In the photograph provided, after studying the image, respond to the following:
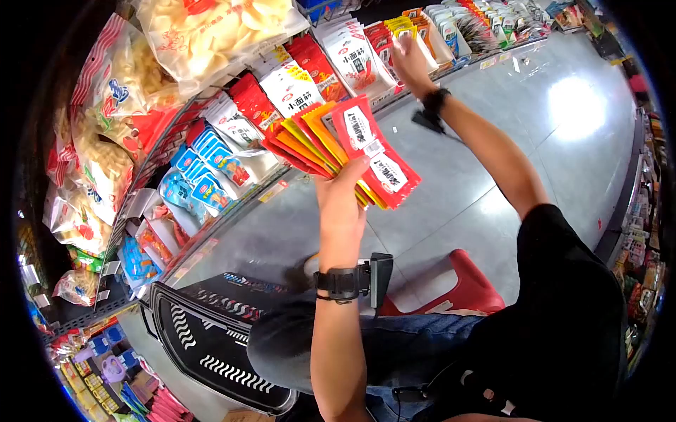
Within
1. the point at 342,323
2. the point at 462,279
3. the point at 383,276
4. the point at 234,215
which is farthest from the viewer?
the point at 234,215

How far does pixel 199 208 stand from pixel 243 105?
0.356 m

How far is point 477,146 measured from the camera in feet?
0.931

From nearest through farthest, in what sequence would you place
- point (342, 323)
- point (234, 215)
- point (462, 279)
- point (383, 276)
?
point (342, 323) → point (383, 276) → point (462, 279) → point (234, 215)

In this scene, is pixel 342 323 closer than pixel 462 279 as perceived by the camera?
Yes

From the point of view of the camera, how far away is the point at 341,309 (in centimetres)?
23.3

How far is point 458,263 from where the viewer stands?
1.985ft

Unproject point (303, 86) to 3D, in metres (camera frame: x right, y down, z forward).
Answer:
(-0.078, -0.272, 0.413)

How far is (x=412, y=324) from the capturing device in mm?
313

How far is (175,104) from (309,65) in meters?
0.349

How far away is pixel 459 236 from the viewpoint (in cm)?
69.0

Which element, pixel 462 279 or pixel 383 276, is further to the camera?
pixel 462 279

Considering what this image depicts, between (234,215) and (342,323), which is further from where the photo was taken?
(234,215)

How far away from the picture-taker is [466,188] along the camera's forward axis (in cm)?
67.0

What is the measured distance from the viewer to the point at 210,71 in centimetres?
18.8

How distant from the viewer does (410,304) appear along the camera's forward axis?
2.308ft

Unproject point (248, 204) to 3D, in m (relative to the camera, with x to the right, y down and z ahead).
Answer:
(-0.265, -0.021, 0.606)

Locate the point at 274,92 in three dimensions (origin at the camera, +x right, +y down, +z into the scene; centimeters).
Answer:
(-14.4, -26.6, 42.0)

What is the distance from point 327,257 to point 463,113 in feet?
0.958

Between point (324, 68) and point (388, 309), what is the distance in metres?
0.686

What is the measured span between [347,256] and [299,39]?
0.505m

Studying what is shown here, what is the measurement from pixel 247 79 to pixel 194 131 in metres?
0.184

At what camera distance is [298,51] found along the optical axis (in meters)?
0.415
